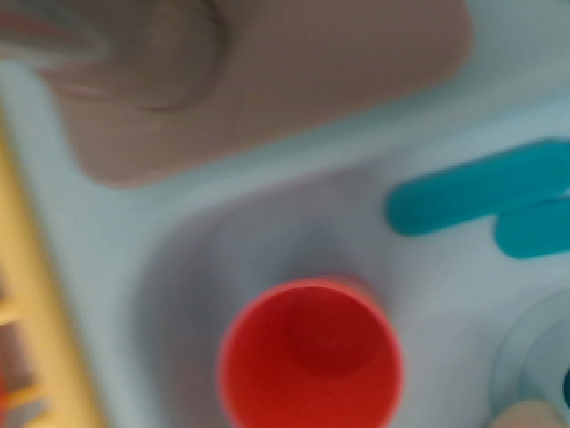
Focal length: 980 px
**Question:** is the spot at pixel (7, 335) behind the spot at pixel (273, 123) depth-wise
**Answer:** Yes

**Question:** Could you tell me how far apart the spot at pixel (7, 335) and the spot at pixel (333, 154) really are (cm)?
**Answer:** 11.8

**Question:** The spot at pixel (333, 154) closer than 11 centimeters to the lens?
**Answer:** No

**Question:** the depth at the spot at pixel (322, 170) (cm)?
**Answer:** 21.4

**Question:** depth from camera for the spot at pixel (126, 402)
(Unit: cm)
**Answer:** 21.4

